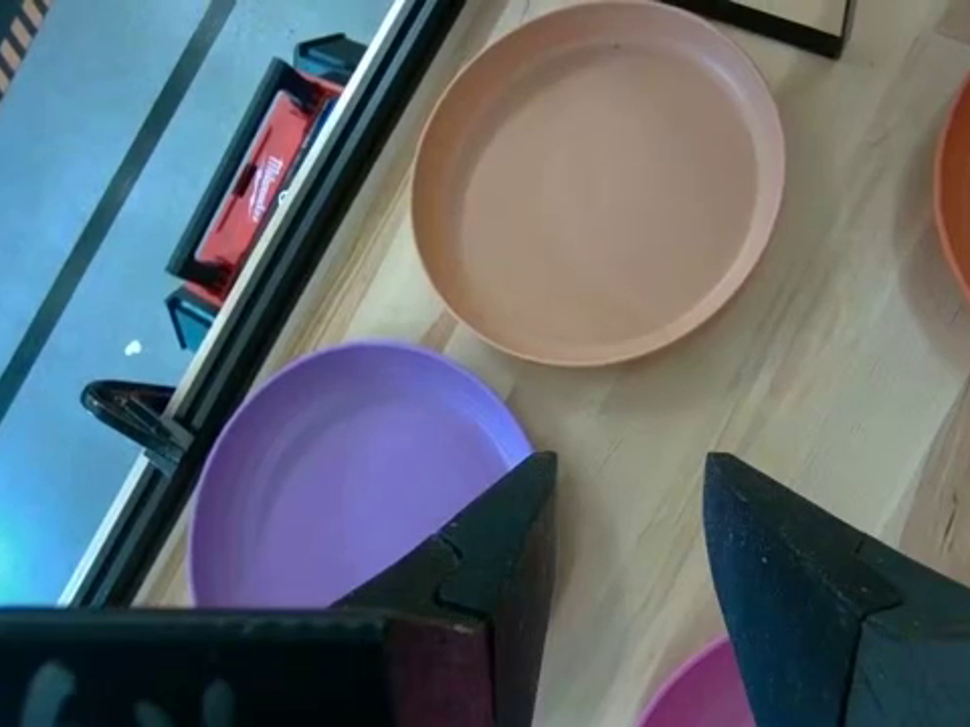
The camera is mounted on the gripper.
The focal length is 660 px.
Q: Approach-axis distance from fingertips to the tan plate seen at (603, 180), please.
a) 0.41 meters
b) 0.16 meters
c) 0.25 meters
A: c) 0.25 meters
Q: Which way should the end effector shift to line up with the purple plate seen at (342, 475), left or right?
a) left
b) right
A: a) left
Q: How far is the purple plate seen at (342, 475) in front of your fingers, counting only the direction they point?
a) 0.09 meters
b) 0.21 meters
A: b) 0.21 meters
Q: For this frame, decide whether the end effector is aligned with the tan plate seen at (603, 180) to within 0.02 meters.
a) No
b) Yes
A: a) No
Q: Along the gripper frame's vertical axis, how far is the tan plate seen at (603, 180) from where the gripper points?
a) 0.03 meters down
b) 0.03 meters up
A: b) 0.03 meters up
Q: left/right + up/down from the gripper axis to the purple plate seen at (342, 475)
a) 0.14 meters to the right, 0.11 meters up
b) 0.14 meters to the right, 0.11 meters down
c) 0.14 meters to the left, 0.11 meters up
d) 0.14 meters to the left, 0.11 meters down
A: d) 0.14 meters to the left, 0.11 meters down
